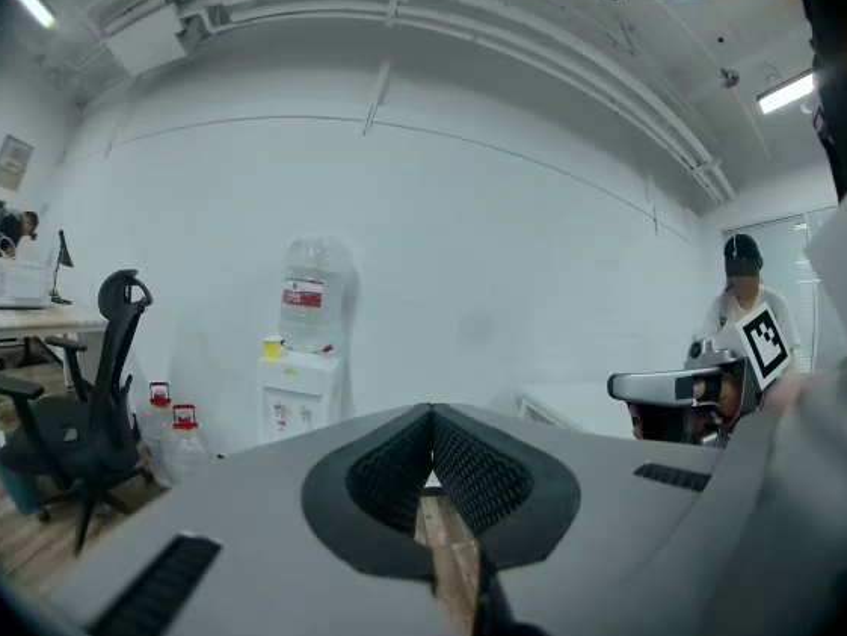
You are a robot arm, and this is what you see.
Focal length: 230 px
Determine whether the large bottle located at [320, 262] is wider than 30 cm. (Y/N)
N
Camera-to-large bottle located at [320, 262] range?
84.8 cm
